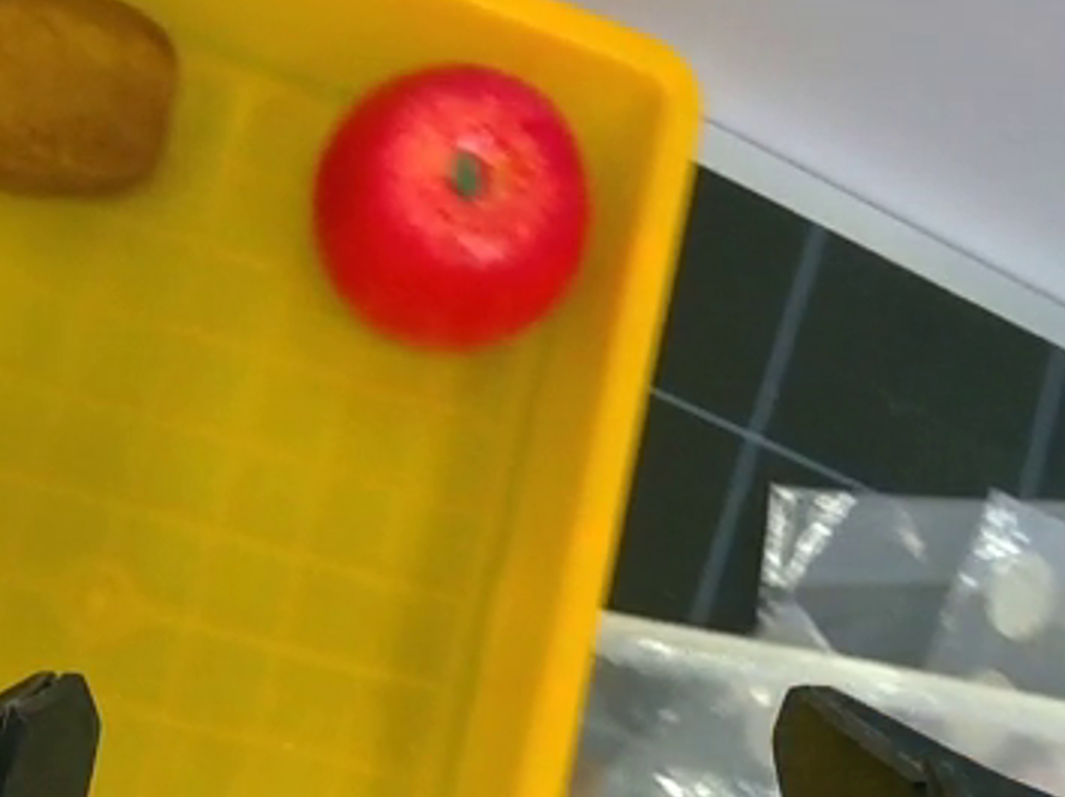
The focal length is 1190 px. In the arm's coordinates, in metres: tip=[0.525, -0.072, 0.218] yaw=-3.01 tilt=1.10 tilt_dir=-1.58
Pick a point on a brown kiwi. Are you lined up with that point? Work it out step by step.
Brown kiwi: at (40, 85)
Where the gripper would land, going straight down: (253, 769)
Gap right in the picture ≈ -0.066 m
Gap up in the picture ≈ 0.170 m
Picture right, in the arm's axes = (cos(yaw), sin(yaw)) = (cos(-3.01), sin(-3.01)) = (-0.991, -0.131)
Picture up, in the arm's axes = (-sin(yaw), cos(yaw)) = (0.131, -0.991)
Move = gap right × picture right + gap up × picture up = -0.066 × (-0.991, -0.131) + 0.170 × (0.131, -0.991) = (0.088, -0.160) m
New position = tip + move = (0.525, -0.072) + (0.088, -0.160) = (0.613, -0.232) m
Distance to move = √(0.088² + (-0.160)²) = 0.183 m
Lined up (within 0.02 m)? 0.183 ≥ 0.02, so no
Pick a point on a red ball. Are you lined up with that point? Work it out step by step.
Red ball: at (452, 203)
Where the gripper would land, going straight down: (253, 769)
Gap right in the picture ≈ 0.035 m
Gap up in the picture ≈ 0.139 m
Picture right, in the arm's axes = (cos(yaw), sin(yaw)) = (cos(-3.01), sin(-3.01)) = (-0.991, -0.131)
Picture up, in the arm's axes = (-sin(yaw), cos(yaw)) = (0.131, -0.991)
Move = gap right × picture right + gap up × picture up = 0.035 × (-0.991, -0.131) + 0.139 × (0.131, -0.991) = (-0.016, -0.142) m
New position = tip + move = (0.525, -0.072) + (-0.016, -0.142) = (0.509, -0.214) m
Distance to move = √((-0.016)² + (-0.142)²) = 0.143 m
Lined up (within 0.02 m)? 0.143 ≥ 0.02, so no
